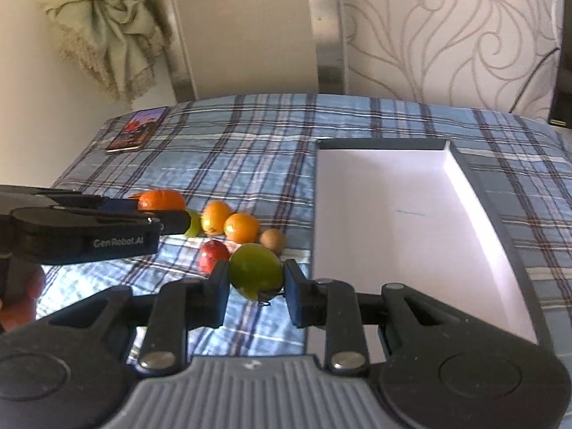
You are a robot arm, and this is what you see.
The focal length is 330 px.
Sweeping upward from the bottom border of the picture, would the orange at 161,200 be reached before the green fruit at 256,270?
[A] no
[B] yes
A
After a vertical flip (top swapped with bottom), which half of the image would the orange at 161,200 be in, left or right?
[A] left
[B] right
A
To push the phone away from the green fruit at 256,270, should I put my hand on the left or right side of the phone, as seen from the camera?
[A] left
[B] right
B
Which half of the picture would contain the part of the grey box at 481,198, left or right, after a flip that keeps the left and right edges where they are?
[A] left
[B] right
B
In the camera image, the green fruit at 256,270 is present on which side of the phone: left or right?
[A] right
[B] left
A
